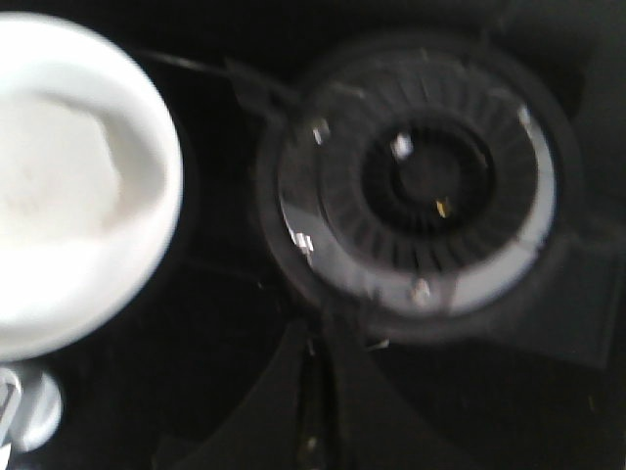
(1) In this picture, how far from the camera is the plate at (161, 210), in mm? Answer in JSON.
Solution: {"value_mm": 250}
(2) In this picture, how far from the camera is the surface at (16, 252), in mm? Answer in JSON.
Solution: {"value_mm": 258}
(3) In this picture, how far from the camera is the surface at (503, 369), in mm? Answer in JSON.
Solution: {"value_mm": 266}
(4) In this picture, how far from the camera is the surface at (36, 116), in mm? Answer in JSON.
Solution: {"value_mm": 260}
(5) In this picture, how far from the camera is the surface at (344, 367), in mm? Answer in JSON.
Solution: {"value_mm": 81}
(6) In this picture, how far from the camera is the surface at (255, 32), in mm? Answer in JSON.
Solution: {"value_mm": 284}
